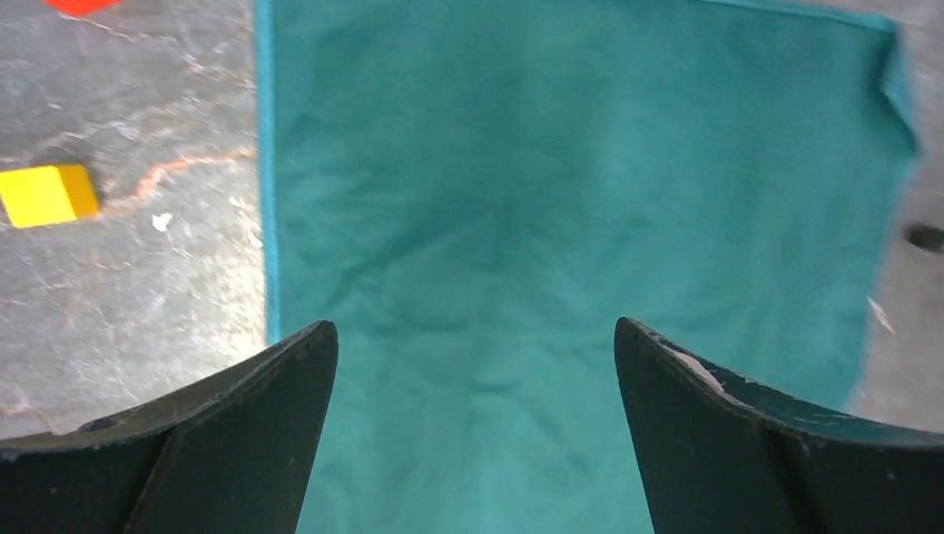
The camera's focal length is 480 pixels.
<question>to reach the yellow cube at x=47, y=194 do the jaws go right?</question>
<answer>no</answer>
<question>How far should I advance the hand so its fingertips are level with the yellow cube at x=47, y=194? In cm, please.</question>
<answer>8.9</answer>
